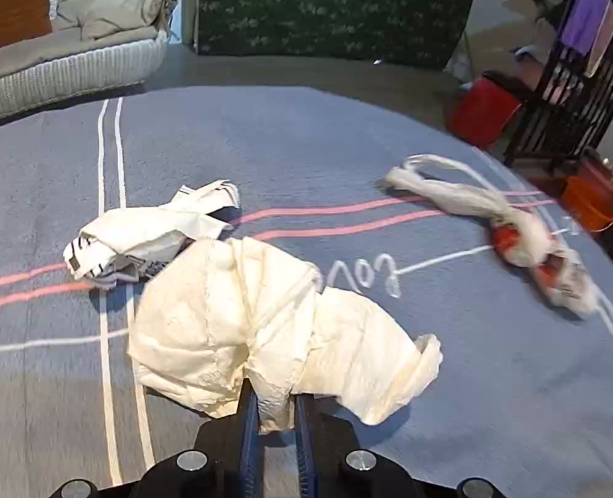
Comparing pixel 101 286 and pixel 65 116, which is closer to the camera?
pixel 101 286

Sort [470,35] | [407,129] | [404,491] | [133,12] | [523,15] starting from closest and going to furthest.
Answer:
[404,491] → [407,129] → [133,12] → [523,15] → [470,35]

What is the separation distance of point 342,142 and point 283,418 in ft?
0.79

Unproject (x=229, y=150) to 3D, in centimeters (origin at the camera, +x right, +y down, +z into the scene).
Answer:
(-5.5, -7.3, 26.5)

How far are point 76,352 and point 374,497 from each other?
0.14 m

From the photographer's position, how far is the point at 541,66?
1224 mm

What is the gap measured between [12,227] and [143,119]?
14.5 cm

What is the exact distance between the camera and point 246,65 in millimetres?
1849

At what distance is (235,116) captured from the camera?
0.30 m

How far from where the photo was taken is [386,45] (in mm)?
2251

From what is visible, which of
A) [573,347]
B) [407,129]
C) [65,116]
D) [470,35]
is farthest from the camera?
[470,35]

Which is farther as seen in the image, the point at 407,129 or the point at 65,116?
the point at 407,129

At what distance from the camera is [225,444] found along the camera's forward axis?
0.258ft

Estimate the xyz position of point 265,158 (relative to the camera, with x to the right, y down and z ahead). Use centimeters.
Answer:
(-2.9, -6.5, 26.5)

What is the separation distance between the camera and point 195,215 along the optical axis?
0.18 metres

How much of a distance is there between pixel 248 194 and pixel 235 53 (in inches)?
81.20

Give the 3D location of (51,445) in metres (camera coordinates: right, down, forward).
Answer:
(-0.100, 0.075, 0.109)

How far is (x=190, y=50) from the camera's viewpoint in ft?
6.46

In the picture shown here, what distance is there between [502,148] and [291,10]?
1361mm

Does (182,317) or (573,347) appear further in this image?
(573,347)

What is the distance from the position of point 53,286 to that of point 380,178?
0.740ft

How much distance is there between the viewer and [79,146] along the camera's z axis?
0.814 ft

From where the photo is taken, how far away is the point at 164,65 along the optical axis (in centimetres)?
175.1
